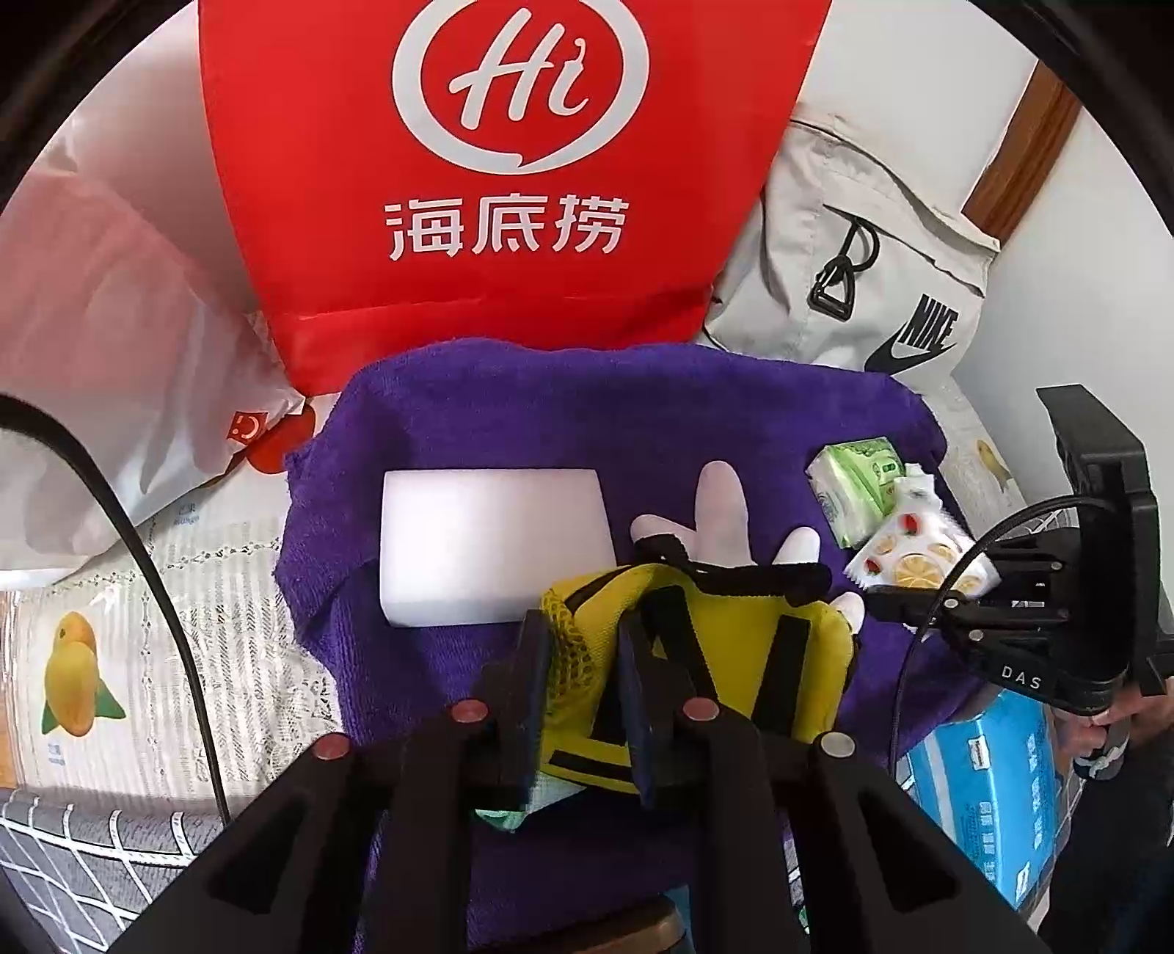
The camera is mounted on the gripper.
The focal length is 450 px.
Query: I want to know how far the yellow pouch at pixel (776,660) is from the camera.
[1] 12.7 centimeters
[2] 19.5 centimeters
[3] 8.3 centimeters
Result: 1
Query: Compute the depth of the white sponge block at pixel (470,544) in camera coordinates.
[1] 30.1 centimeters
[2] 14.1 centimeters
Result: 2
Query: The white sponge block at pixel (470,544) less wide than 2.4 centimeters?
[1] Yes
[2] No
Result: 2
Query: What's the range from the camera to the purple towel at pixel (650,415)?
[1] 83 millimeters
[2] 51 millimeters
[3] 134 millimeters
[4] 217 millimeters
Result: 4
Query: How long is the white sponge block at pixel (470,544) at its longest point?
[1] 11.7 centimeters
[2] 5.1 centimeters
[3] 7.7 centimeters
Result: 3
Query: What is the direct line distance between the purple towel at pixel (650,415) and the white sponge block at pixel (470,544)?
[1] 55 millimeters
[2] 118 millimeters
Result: 2
